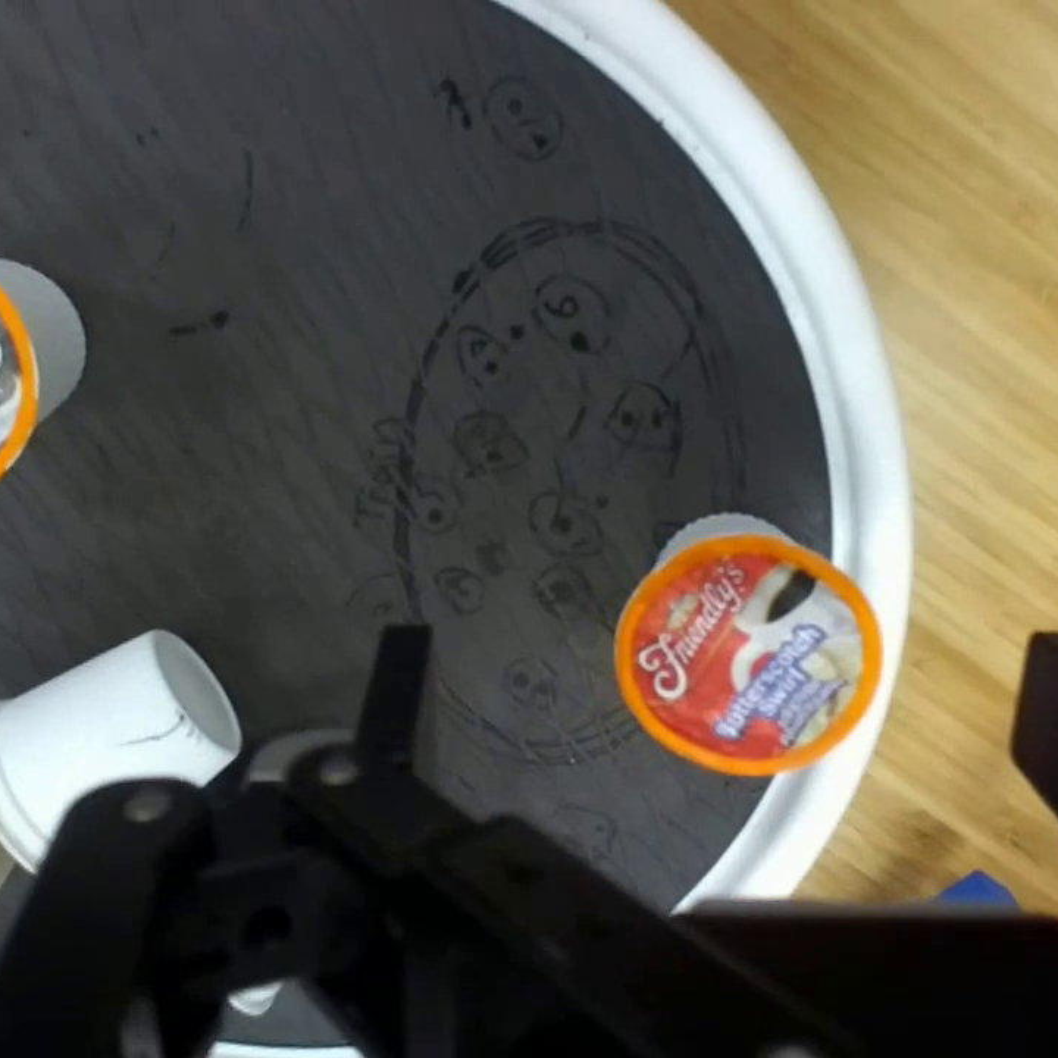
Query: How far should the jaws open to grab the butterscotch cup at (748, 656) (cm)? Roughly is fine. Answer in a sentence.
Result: The breadth of the butterscotch cup at (748, 656) is about 5 cm.
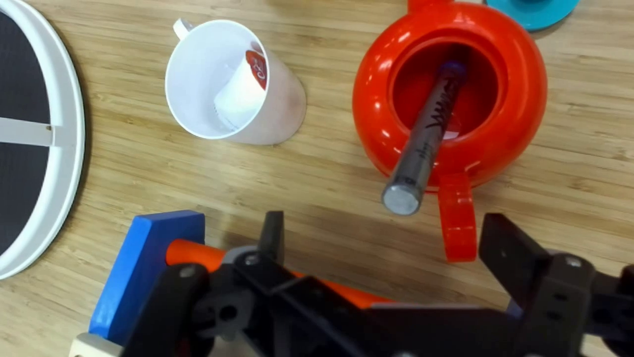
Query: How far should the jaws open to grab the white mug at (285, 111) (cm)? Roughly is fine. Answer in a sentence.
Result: The breadth of the white mug at (285, 111) is about 10 cm.
